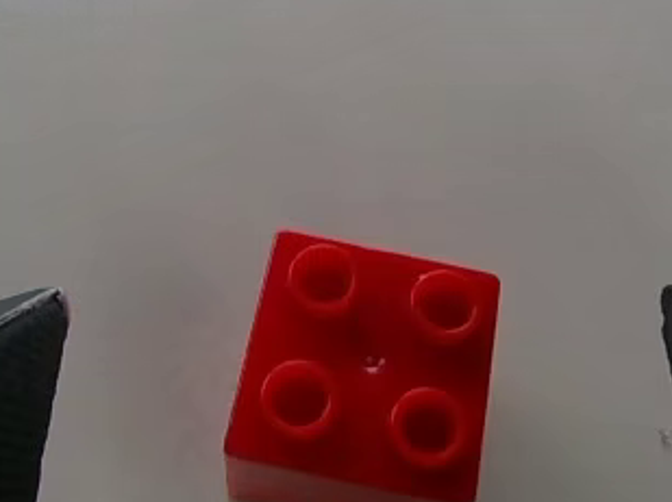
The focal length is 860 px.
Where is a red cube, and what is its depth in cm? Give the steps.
Pixel: (366, 381)
Edges: (243, 360), (486, 411)
Size in pixels = √((486 − 243)² + (411 − 360)²) = 248 px
True size ≈ 3.1 cm
Distance from the camera = focal length × true size / size in pixels = 860 × 3.1 / 248 = 10.8 cm
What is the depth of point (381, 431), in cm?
10.6
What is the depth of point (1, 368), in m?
0.08
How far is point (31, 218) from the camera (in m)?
0.15
